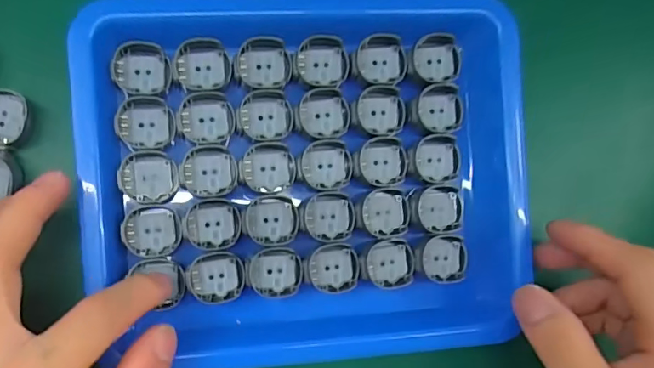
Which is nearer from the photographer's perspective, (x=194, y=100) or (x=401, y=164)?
(x=194, y=100)

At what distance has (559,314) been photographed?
0.760ft

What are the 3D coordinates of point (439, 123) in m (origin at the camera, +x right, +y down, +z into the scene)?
(0.058, -0.031, 0.276)

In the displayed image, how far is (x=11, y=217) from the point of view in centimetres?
18.2

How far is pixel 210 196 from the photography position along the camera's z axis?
0.792 feet

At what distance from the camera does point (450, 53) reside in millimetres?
279

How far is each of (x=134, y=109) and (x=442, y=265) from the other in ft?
0.586

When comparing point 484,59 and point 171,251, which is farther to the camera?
point 484,59

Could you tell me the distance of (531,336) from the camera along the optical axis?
238 millimetres

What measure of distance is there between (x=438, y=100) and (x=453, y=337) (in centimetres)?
12.5

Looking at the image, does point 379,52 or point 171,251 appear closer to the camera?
point 171,251

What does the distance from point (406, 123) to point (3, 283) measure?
205 mm

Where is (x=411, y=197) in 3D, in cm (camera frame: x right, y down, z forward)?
(4.3, 0.8, 26.7)

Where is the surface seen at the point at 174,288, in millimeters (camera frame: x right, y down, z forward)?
(-76, 52, 232)

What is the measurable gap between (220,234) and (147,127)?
0.064 m

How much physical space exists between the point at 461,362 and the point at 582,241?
0.303 ft

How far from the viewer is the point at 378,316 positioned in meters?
0.254

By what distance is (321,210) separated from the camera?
0.837 feet

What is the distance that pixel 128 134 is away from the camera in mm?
234

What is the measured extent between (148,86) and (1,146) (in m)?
0.076

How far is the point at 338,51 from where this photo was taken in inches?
10.39
